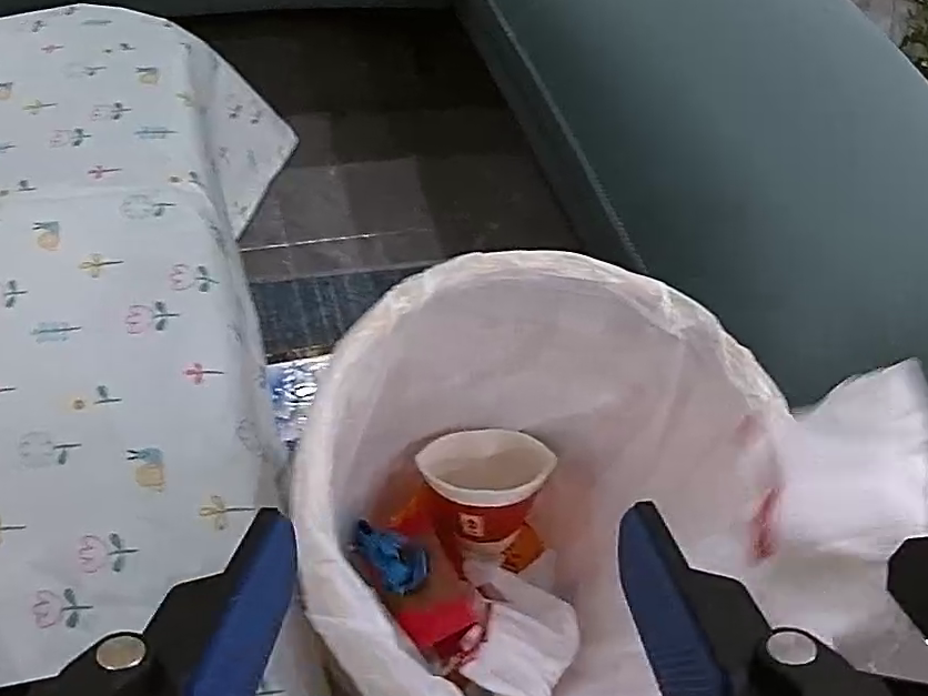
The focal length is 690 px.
Input: Not the length, the width: how wide is the red paper cup near [484, 475] in metres? Number only.
Output: 0.080
Input: Identify the one closer to the camera: the white bag near [607, 364] or the red paper cup near [484, 475].
Output: white bag
